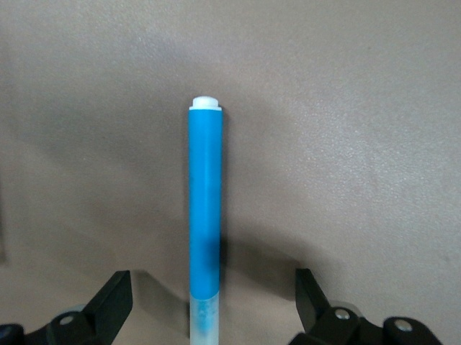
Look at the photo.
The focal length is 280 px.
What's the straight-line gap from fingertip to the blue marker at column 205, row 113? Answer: 9.6 cm
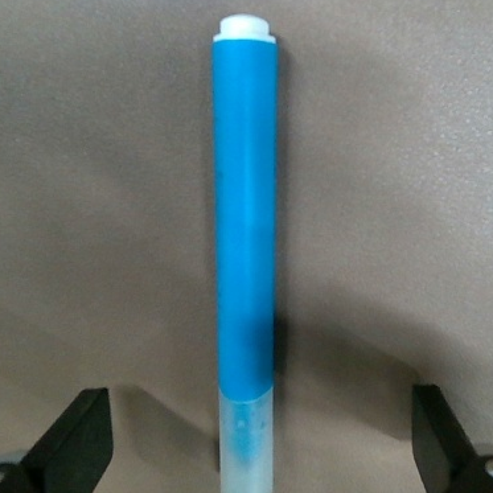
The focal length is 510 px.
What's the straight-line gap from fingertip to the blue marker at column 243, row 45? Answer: 10.8 cm
